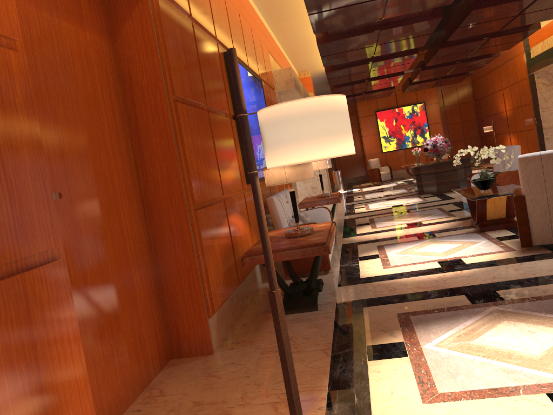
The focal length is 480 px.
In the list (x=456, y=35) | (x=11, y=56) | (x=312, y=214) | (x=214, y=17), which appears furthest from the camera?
(x=456, y=35)

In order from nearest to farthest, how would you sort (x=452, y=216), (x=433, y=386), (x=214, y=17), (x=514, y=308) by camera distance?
(x=433, y=386)
(x=514, y=308)
(x=214, y=17)
(x=452, y=216)

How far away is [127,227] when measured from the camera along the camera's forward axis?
10.5 ft

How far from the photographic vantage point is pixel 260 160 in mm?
5982

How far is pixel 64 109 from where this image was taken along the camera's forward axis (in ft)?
8.84

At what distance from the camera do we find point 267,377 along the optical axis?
291cm

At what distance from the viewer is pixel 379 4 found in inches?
267

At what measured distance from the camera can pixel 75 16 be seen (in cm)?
299

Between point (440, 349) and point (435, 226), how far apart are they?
441 cm

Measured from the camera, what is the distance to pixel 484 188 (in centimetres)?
613

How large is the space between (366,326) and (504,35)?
9516mm

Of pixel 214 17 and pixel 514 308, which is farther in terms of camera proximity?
pixel 214 17

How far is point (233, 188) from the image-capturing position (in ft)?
15.1

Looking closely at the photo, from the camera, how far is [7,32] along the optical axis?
69.3 inches

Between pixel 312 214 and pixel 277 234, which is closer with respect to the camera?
pixel 277 234

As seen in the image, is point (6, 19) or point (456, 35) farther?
point (456, 35)

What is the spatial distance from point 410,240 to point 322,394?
407 cm

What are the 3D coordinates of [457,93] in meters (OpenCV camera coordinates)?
(8.04, -4.21, 21.30)

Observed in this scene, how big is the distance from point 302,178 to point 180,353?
1.72m

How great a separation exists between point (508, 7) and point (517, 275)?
602 centimetres

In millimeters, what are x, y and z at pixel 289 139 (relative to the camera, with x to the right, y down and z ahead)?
(40, -150, 1464)

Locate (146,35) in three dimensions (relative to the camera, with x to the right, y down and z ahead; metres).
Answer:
(-0.92, -1.07, 3.37)

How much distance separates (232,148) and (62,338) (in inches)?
128
